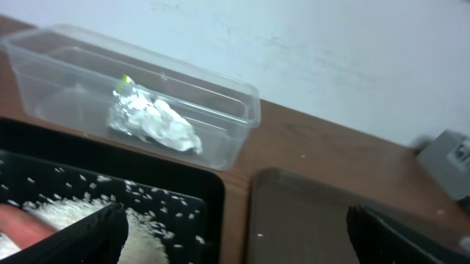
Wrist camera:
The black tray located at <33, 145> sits 0.26 meters from the camera.
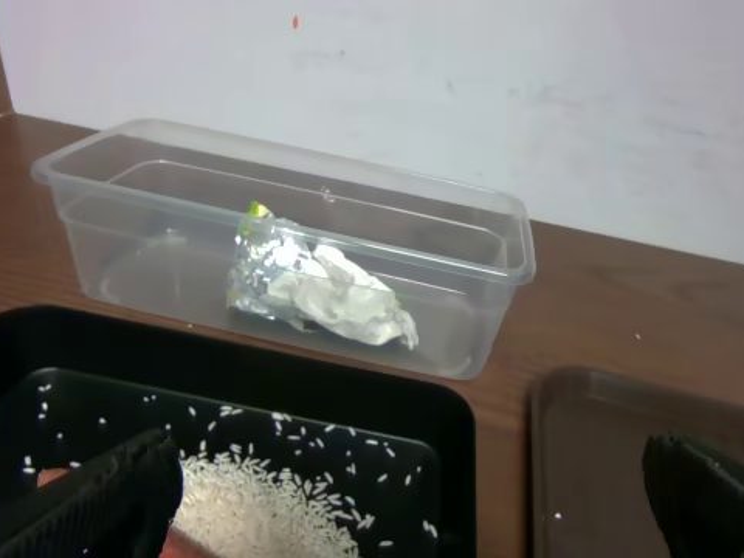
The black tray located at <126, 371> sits 0.30 meters from the camera.
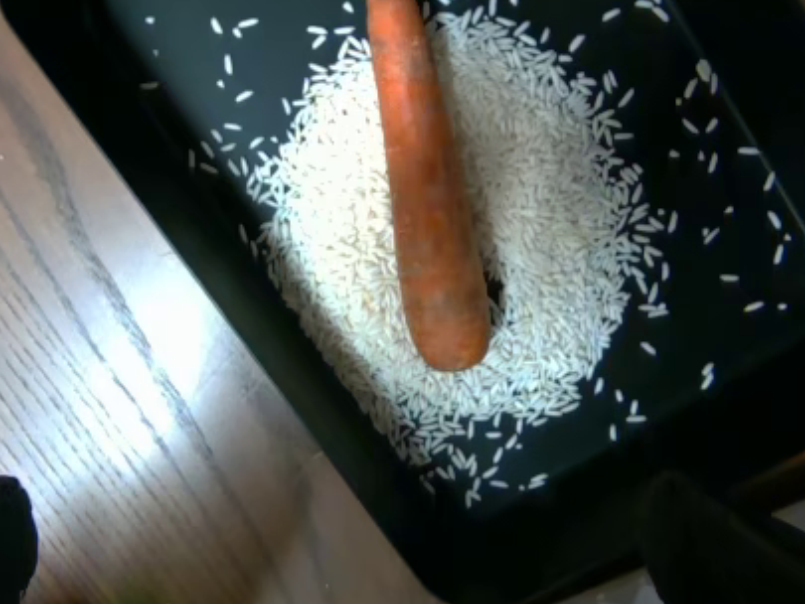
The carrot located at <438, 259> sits 0.21 meters from the camera.
